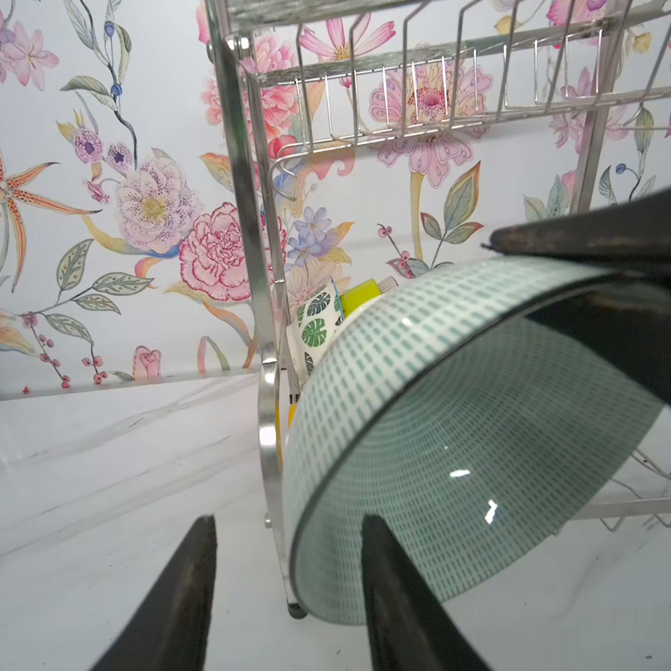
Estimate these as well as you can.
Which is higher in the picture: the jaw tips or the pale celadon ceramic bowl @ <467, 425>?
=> the pale celadon ceramic bowl @ <467, 425>
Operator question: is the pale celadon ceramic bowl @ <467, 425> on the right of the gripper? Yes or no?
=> yes
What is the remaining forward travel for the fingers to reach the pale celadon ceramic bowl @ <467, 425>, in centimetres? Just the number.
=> 4.7
